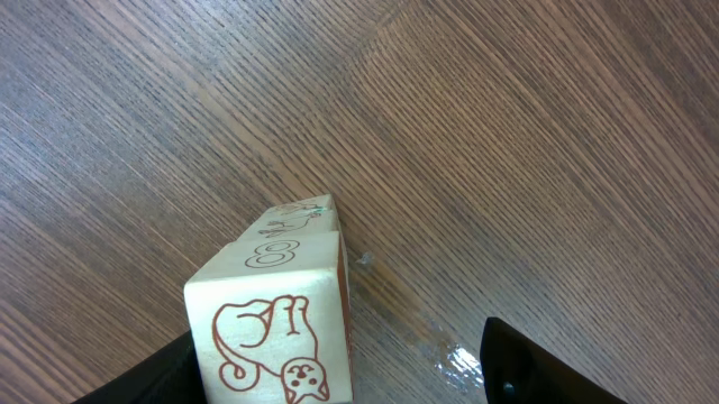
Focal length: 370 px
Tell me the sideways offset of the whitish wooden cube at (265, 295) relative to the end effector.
17 mm left.

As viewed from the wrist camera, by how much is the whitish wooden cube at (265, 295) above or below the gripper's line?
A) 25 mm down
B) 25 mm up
B

